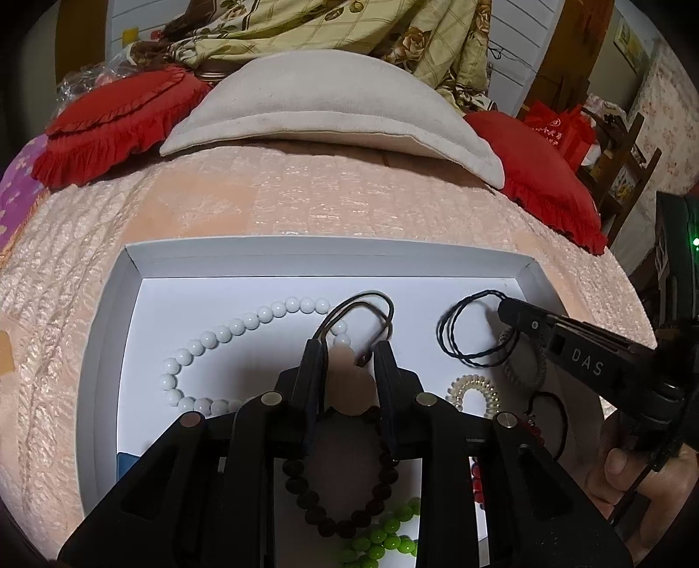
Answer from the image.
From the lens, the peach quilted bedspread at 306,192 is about 24cm away.
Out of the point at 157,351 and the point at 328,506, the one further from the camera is the point at 157,351.
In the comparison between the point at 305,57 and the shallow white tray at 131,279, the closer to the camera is the shallow white tray at 131,279.
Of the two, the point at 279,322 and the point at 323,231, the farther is the point at 323,231.
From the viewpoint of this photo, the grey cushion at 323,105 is 24cm away.
